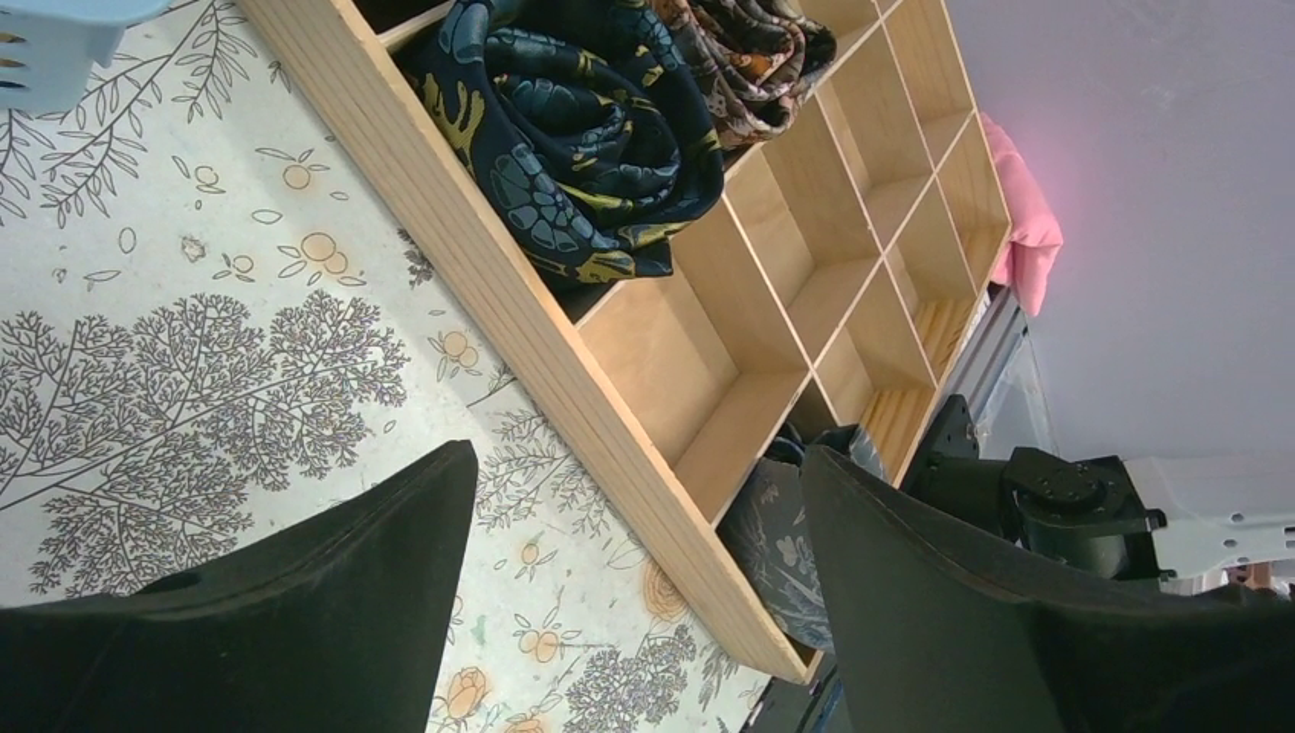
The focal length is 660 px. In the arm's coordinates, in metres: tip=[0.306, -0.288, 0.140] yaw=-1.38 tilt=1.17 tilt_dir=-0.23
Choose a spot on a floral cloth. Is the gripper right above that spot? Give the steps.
Floral cloth: at (550, 80)
Spot straight below the gripper: (398, 455)
Gap right in the image ≈ 0.020 m
Gap up in the image ≈ 0.130 m
Image right, in the arm's axes = (cos(yaw), sin(yaw)) = (cos(-1.38), sin(-1.38)) = (0.190, -0.982)
Image up, in the arm's axes = (-sin(yaw), cos(yaw)) = (0.982, 0.190)
Move = gap right · image right + gap up · image up = 0.020 · (0.190, -0.982) + 0.130 · (0.982, 0.190) = (0.131, 0.005) m
Goal = tip + move = (0.306, -0.288) + (0.131, 0.005) = (0.437, -0.283) m
Distance to move = √(0.131² + 0.005²) = 0.131 m
Lined up (within 0.02 m)? 0.131 ≥ 0.02, so no
